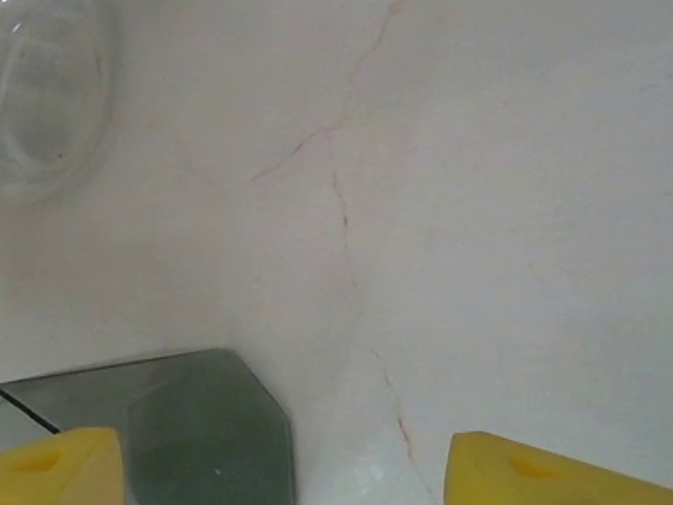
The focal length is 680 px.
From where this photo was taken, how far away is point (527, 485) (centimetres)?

The estimated depth of point (527, 485) from the camera is 7.7 centimetres.

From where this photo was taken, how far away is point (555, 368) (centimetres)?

The estimated depth of point (555, 368) from the camera is 20.8 centimetres.

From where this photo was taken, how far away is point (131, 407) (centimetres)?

The estimated depth of point (131, 407) from the camera is 20.6 centimetres.

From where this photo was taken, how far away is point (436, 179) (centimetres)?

The estimated depth of point (436, 179) from the camera is 22.6 centimetres.

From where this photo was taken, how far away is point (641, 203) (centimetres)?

The estimated depth of point (641, 203) from the camera is 19.7 centimetres.

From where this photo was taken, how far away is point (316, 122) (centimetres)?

The estimated depth of point (316, 122) from the camera is 25.0 centimetres.

